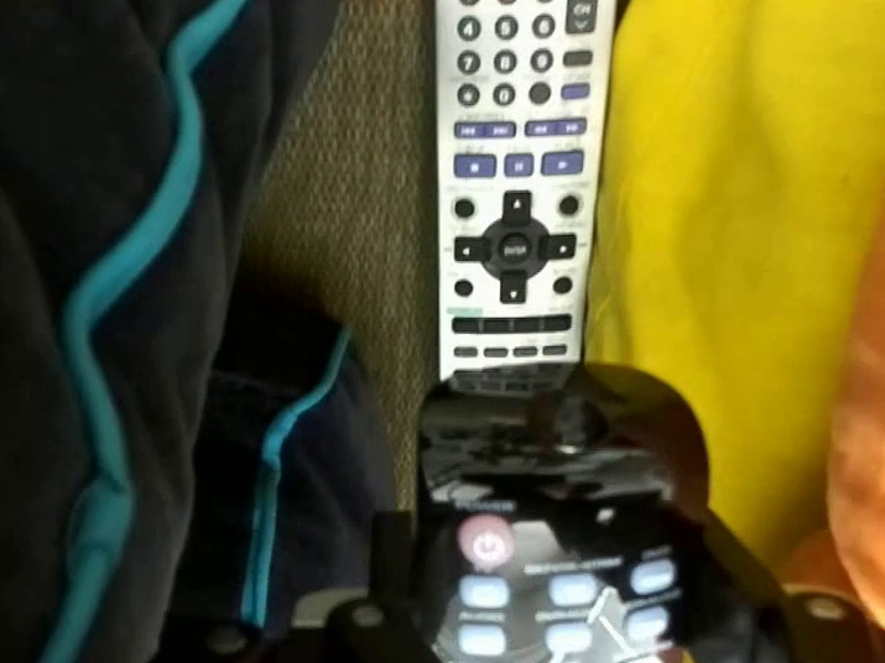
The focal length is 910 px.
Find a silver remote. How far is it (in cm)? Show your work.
Location: (519, 181)
Endpoints: (437, 189), (597, 189)
Span in pixels = 597 - 437 = 160 px
Physical span: about 4.8 cm
Distance = focal length * physical span / span in pixels = 910 * 4.8 / 160 = 27.3 cm
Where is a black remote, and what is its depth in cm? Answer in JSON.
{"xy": [543, 521], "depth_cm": 14.4}
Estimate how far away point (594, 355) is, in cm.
29.1
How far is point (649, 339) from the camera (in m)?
0.266
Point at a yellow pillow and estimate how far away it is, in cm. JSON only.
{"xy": [729, 243], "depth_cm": 24.1}
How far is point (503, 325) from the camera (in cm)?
30.3
